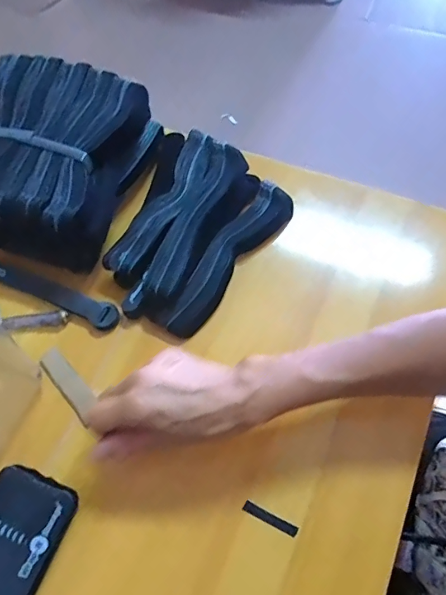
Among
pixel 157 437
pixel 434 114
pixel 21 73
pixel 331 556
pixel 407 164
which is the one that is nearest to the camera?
pixel 157 437

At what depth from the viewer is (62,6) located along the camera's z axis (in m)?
1.566

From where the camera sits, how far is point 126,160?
1.615ft

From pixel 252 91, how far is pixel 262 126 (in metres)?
0.140

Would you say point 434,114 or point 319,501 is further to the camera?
point 434,114

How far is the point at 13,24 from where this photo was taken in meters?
1.612

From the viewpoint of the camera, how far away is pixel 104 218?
0.456 meters

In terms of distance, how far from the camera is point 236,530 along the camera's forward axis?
1.218 feet

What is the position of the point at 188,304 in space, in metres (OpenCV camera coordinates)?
(-0.034, 0.007, 0.436)

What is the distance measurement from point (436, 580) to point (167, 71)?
5.872 ft

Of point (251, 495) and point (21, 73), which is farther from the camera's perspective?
point (21, 73)

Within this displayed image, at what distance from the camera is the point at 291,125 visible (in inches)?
68.46

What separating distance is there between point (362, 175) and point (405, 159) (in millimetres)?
188

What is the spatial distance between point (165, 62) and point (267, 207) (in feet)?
4.893

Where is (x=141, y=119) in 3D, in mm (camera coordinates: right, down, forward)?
(-92, -200, 498)

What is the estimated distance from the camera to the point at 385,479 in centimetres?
37.3

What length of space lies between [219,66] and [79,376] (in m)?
1.540

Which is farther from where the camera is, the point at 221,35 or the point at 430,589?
the point at 221,35

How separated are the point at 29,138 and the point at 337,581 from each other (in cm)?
49.1

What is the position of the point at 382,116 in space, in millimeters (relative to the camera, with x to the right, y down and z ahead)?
(549, -622, 1523)

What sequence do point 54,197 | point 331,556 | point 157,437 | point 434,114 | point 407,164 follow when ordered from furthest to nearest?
point 407,164
point 434,114
point 54,197
point 331,556
point 157,437

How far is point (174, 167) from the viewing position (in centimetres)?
50.4

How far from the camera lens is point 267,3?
4.759 feet
